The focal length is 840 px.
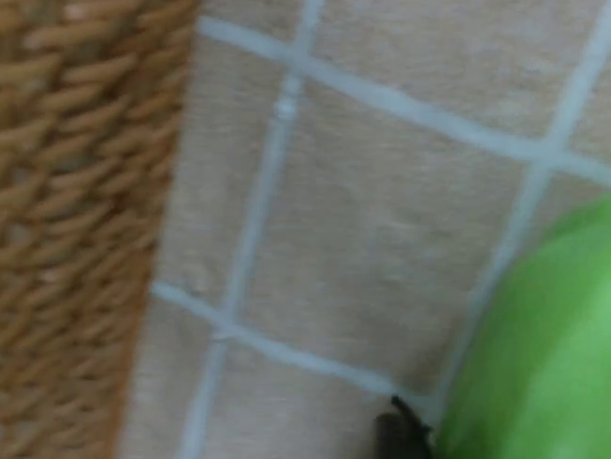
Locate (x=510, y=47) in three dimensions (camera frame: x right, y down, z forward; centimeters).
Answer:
(3.0, -2.7, 12.5)

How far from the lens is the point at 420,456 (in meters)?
0.10

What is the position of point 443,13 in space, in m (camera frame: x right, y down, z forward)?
(0.020, -0.032, 0.127)

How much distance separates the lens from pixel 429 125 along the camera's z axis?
0.435 feet

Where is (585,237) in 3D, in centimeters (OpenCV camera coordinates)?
(3.4, 0.1, 10.3)

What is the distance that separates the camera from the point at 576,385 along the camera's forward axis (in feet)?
0.30

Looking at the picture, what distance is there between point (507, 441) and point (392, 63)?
0.205ft

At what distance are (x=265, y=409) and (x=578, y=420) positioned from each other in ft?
0.27

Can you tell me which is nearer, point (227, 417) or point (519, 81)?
point (519, 81)

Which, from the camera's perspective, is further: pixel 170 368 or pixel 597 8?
pixel 170 368

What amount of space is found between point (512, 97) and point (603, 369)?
5.0cm

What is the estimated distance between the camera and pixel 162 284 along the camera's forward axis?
0.16 meters

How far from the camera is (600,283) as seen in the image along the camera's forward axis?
0.307 ft

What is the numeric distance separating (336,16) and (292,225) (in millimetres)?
36

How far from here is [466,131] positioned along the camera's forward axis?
0.13 meters

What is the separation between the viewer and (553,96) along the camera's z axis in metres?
0.12

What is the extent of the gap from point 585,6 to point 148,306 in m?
0.09

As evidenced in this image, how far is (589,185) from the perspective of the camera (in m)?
0.13

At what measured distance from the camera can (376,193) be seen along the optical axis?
139 mm

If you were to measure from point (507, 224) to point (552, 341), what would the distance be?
0.04 m

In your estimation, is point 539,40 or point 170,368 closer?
point 539,40
